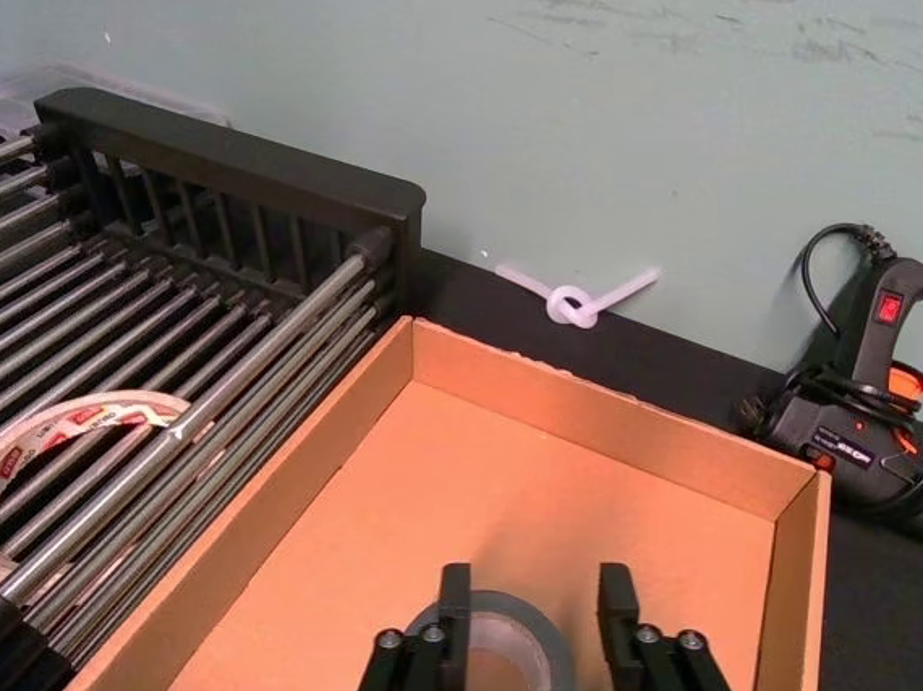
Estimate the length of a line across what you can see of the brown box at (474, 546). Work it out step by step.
Real span ~ 22.1 cm
Endpoints: (195, 546), (825, 546)
Span in the image = 825 - 195 = 630 px
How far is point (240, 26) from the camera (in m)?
0.37
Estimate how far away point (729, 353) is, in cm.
36.7
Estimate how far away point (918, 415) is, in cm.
34.2
